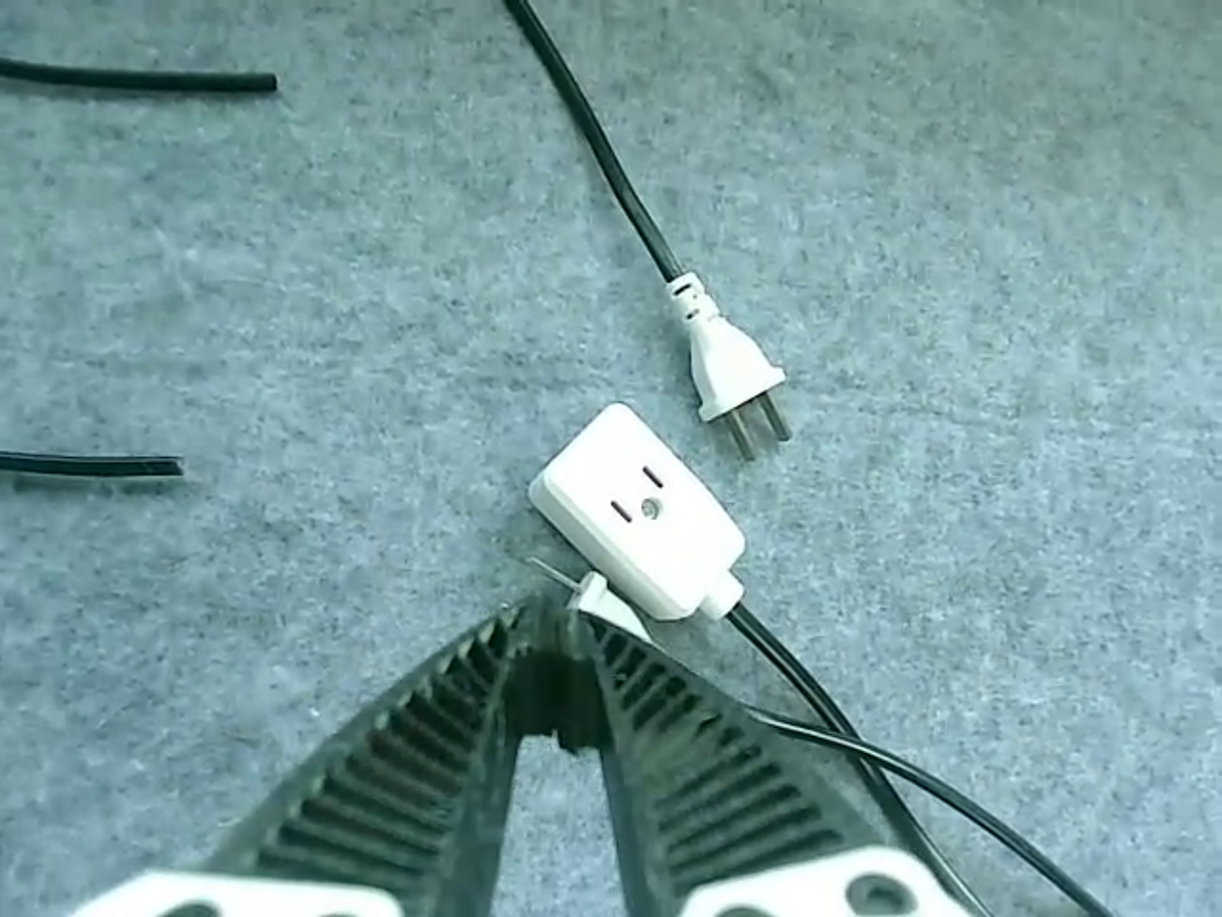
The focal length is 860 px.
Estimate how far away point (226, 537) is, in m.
0.20
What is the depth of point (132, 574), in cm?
18.9
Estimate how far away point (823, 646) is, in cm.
23.1
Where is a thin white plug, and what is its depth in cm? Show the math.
Pixel: (736, 377)
Opposite edges: (697, 390), (751, 341)
Size in the image = √((751 - 697)² + (390 - 341)²) = 73 px
Physical size ≈ 2.0 cm
Depth = focal length · physical size / size in the image = 860 · 2.0 / 73 = 23.6 cm
